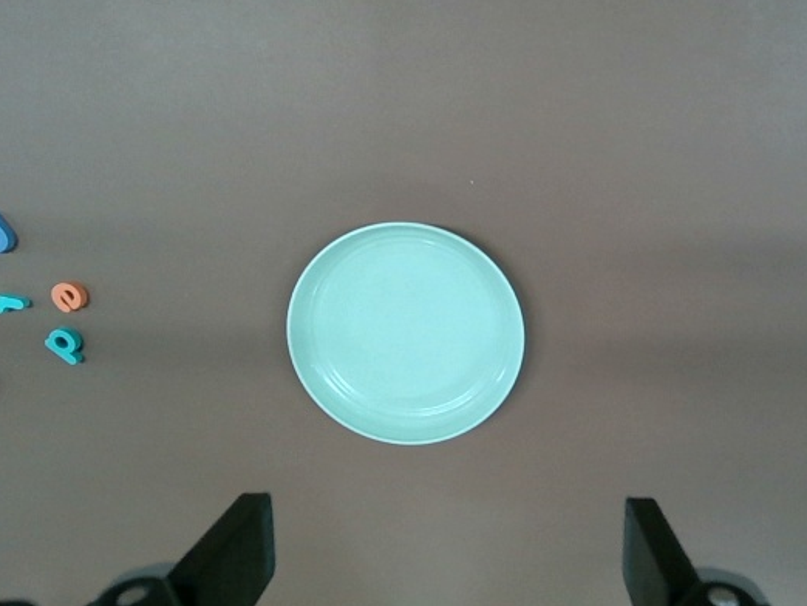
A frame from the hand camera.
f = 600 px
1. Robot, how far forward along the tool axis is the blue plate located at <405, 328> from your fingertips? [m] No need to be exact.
0.36
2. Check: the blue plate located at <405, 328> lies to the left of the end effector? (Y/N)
Y
